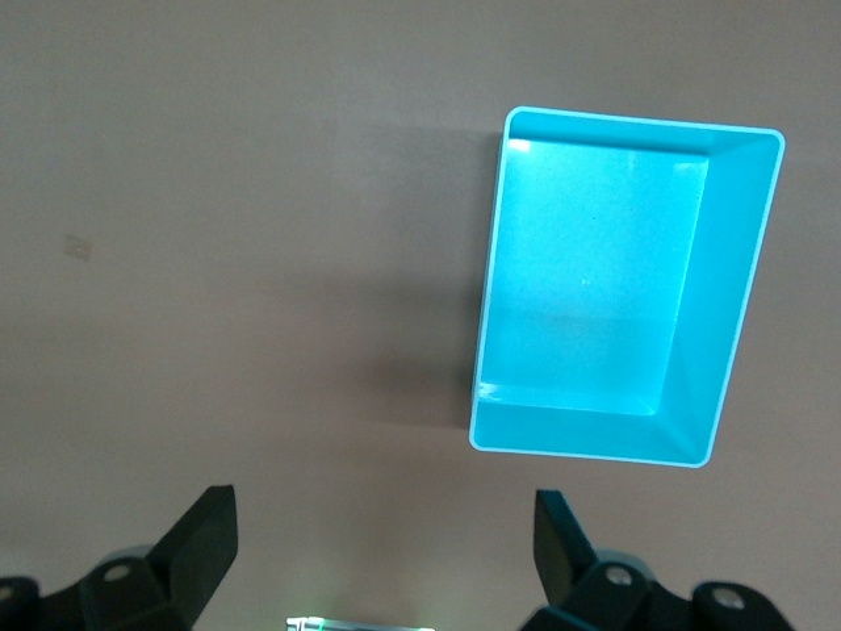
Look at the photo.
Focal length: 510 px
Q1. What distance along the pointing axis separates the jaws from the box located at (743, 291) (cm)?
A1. Roughly 30.4 cm.

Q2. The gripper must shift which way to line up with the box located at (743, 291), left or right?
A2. Right.

